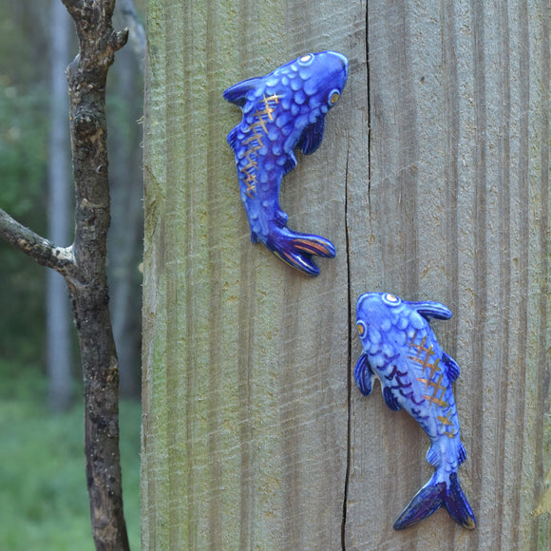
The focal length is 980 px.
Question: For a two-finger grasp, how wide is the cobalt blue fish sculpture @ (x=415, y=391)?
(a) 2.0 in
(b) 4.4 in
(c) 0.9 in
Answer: (c) 0.9 in

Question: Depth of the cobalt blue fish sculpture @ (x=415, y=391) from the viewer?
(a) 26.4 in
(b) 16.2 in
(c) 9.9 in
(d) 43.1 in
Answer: (c) 9.9 in

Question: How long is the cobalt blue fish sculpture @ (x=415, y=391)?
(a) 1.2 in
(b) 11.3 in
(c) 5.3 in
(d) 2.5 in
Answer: (d) 2.5 in

